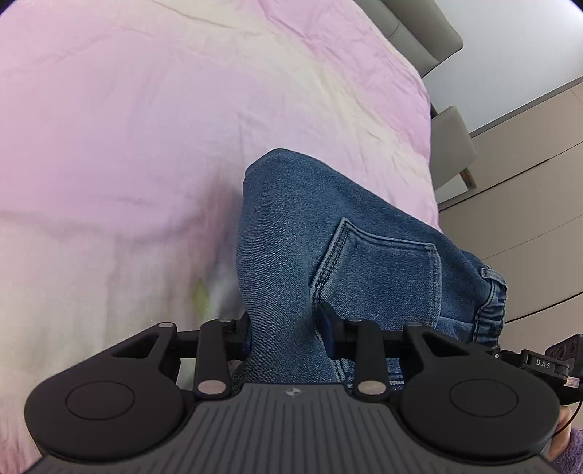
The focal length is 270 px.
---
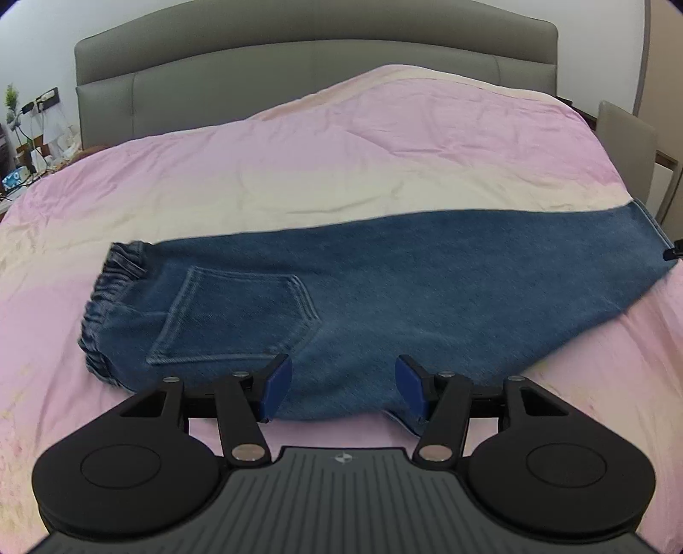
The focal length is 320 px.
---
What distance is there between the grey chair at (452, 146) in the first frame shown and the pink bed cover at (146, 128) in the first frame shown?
1.217 m
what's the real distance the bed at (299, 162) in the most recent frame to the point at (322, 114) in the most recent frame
0.262 m
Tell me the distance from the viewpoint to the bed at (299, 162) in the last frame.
0.572 m
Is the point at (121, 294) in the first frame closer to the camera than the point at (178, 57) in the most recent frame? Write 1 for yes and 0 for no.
1
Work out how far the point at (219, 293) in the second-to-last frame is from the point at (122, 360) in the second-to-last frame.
0.134 m
